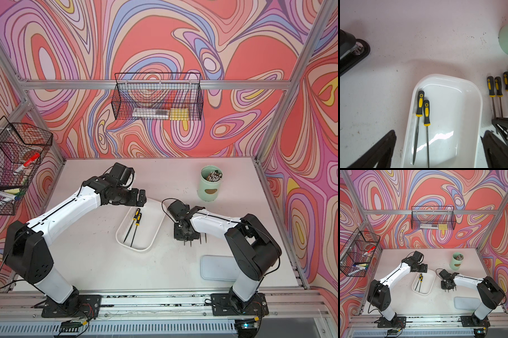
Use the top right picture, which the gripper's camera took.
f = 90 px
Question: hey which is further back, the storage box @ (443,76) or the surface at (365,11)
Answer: the surface at (365,11)

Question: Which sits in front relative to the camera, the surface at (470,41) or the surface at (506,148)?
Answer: the surface at (506,148)

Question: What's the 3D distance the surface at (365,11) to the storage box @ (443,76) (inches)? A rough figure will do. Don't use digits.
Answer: ten inches

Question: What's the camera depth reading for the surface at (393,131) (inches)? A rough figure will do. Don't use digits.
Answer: four inches

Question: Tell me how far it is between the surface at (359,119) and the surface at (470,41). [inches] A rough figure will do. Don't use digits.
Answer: fourteen inches

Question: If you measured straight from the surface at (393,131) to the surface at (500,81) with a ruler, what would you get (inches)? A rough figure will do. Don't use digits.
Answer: thirteen inches

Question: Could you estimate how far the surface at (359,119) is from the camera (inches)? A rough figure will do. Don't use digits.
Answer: ten inches

